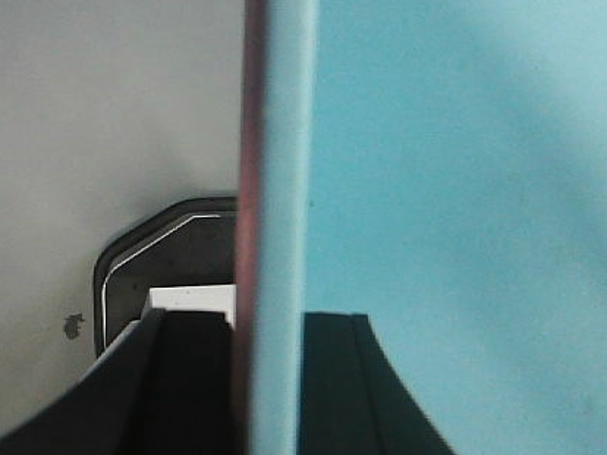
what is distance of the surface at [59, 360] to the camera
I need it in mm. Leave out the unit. 1035
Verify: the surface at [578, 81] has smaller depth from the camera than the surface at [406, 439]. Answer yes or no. no
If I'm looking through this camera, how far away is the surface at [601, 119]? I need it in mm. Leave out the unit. 192
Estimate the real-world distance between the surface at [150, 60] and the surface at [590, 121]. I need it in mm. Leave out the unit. 870
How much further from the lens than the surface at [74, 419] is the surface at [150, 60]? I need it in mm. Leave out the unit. 903
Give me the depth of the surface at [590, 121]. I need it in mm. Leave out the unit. 191
